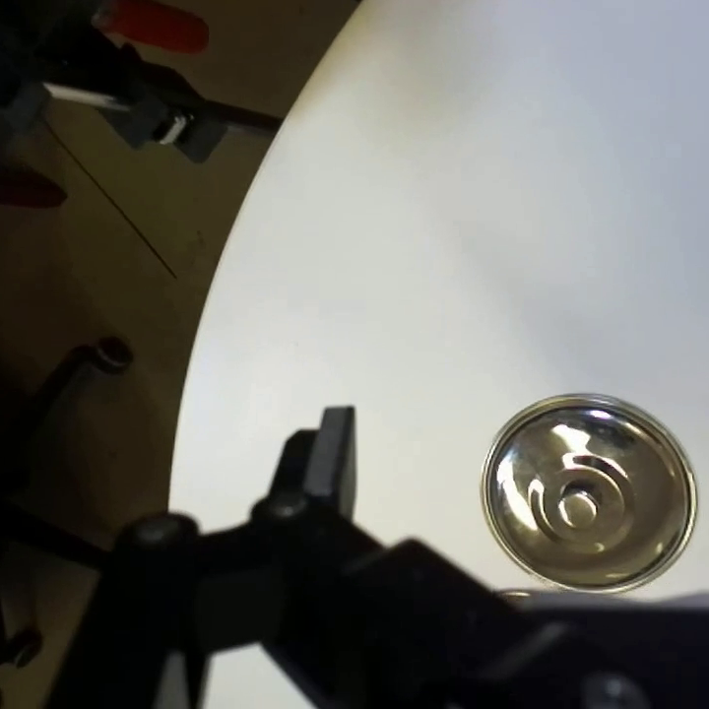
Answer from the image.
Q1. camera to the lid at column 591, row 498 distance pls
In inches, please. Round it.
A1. Approximately 13 inches.

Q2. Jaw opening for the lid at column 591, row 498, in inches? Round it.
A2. I'd put it at 4 inches.

